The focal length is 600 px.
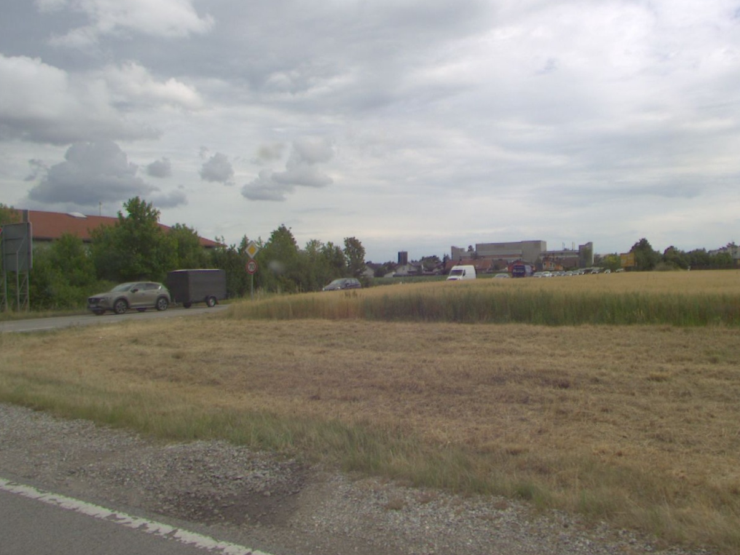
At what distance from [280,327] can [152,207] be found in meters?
35.7

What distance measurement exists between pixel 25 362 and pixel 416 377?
7.57 metres

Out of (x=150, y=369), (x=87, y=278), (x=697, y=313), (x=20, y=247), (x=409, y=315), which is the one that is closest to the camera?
(x=150, y=369)

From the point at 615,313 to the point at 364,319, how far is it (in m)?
7.91

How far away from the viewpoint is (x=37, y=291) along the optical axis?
4048 centimetres

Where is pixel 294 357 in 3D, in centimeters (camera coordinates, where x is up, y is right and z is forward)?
(-153, -149, 1220)

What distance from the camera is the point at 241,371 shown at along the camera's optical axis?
10737 millimetres

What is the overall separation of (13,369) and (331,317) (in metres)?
11.3

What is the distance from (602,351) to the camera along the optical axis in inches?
466

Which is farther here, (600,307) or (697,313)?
(600,307)

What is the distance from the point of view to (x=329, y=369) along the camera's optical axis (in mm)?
10748

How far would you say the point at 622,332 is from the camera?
14.9m

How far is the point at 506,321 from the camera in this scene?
61.1ft

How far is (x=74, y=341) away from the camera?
616 inches

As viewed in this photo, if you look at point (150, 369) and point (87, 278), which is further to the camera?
point (87, 278)

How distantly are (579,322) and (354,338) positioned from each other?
693 cm

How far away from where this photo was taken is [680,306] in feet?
55.0

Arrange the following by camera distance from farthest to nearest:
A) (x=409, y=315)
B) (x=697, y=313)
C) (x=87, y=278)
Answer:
(x=87, y=278) > (x=409, y=315) > (x=697, y=313)

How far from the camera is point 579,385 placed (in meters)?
8.60

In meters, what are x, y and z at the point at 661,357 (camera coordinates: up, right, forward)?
(-1.46, 5.52, 11.06)

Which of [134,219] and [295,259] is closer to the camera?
[134,219]

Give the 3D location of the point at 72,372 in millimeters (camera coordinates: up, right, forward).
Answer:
(-1509, -4875, 10370)

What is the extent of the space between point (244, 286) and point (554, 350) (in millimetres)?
46703
